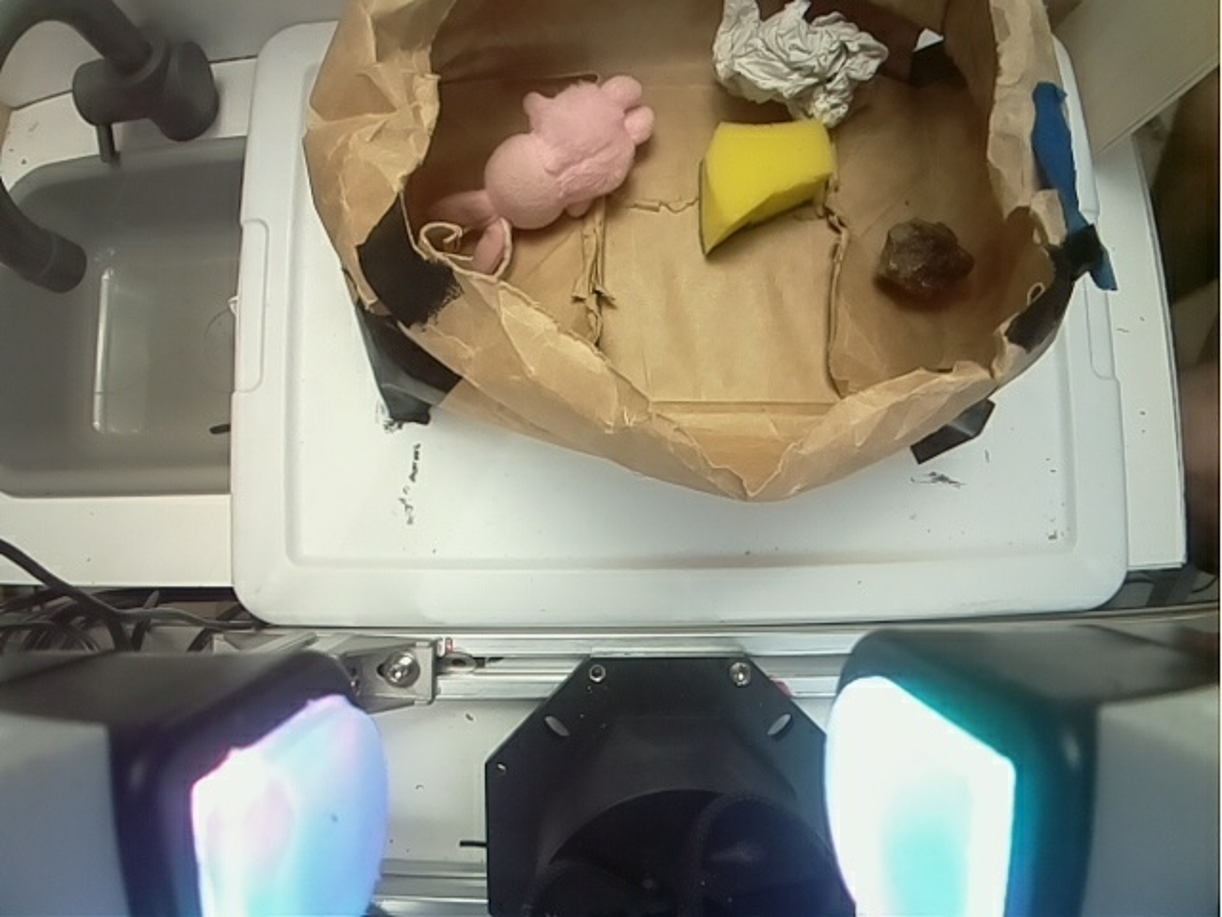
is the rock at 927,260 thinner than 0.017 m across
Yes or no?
no
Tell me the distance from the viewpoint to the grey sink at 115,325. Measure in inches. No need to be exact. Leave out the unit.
15
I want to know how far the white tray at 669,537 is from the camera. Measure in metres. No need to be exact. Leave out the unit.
0.28
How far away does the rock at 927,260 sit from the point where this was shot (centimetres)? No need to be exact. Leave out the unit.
26
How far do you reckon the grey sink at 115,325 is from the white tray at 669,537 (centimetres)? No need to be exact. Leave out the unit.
38
